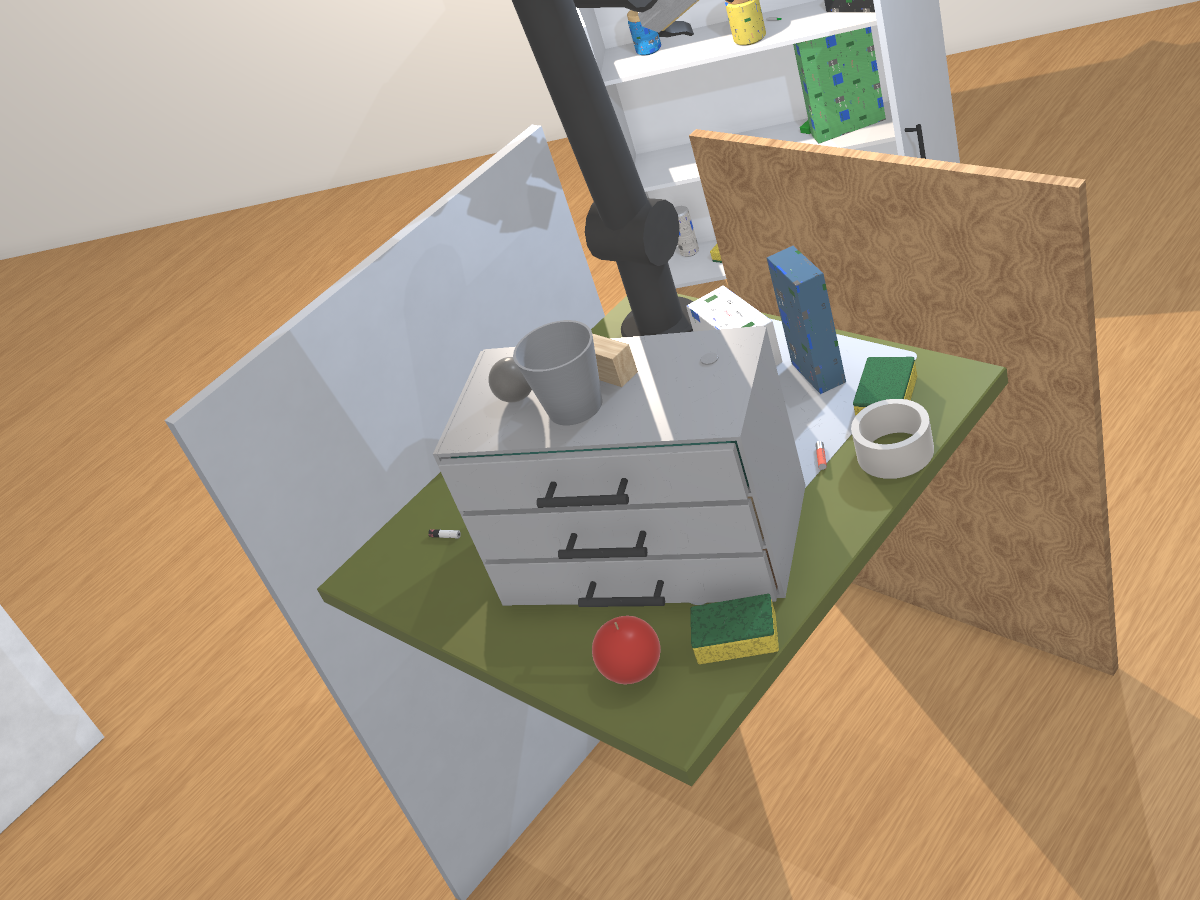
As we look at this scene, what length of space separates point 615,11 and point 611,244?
169.0 centimetres

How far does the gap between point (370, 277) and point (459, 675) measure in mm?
703

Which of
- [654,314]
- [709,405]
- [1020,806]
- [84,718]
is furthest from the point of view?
[84,718]

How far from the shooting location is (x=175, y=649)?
3.17 meters

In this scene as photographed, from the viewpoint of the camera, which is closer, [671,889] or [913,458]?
[913,458]

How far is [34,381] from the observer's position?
431.2cm

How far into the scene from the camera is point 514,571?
167.8 cm

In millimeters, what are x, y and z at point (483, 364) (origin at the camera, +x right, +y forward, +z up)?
(-141, 1701, 104)

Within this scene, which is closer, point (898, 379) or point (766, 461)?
point (766, 461)

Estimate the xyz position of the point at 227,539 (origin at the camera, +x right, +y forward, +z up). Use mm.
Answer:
(-909, 3429, -218)

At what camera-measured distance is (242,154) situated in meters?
4.71

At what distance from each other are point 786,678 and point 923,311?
2.652 feet

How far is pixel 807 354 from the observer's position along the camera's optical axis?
72.88 inches

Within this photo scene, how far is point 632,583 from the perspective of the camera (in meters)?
1.64

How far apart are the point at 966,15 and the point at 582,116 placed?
2.79m

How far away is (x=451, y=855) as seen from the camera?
238.8 cm

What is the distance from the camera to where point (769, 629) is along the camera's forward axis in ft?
5.06

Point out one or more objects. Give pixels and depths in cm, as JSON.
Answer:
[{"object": "box", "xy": [807, 319], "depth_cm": 180.2}]
